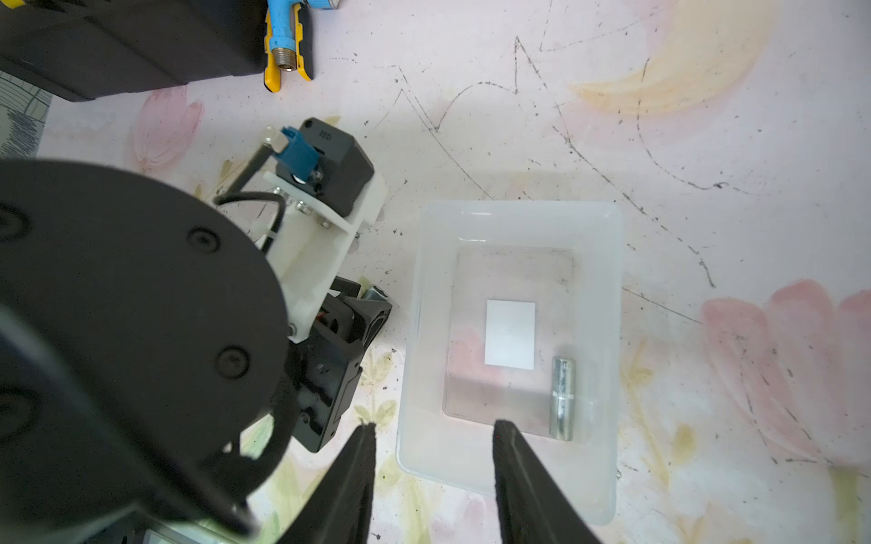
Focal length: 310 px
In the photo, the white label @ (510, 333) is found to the right of the gripper.
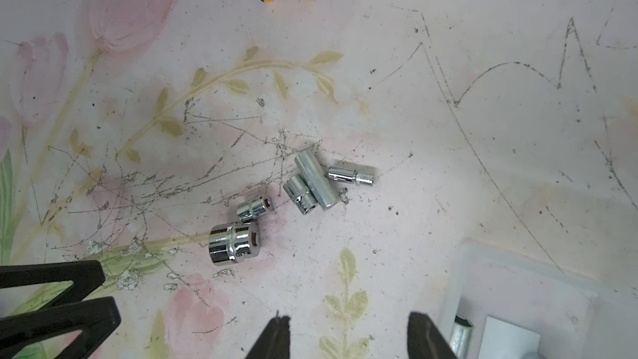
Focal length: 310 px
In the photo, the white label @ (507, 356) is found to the right of the gripper.
